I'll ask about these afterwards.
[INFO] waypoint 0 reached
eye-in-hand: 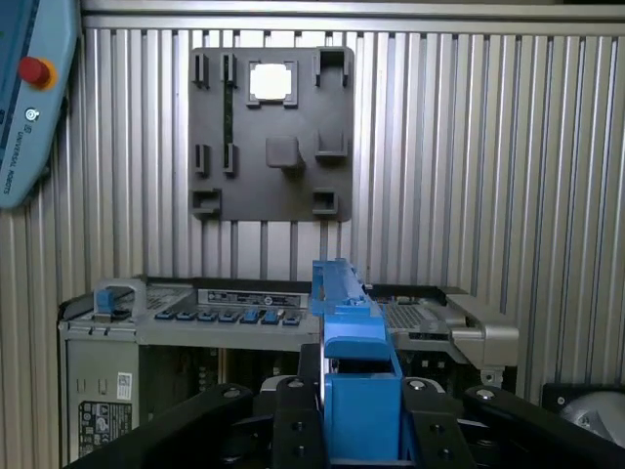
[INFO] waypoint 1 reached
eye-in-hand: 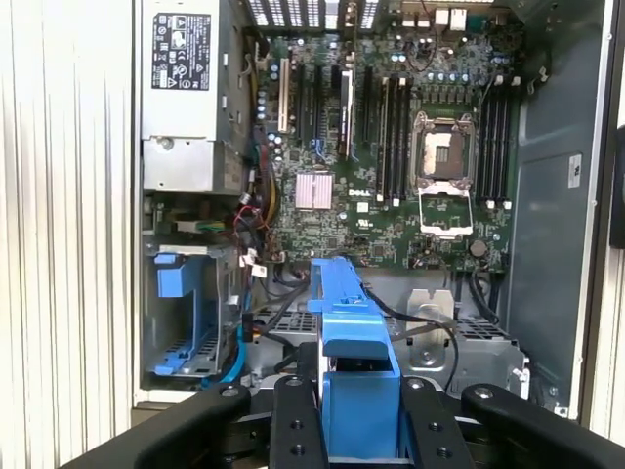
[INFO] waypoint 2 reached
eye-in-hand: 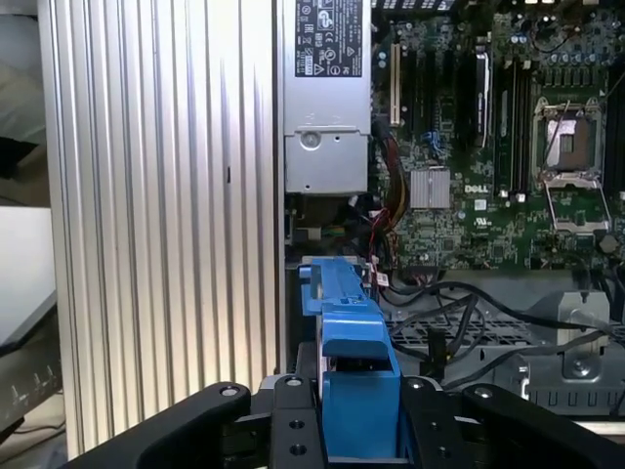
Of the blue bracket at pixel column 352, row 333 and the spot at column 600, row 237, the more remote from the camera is the spot at column 600, row 237.
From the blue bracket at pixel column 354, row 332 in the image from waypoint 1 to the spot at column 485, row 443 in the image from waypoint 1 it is 0.048 m.
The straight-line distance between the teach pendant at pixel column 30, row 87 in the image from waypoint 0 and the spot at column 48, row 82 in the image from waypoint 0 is 0.024 m.
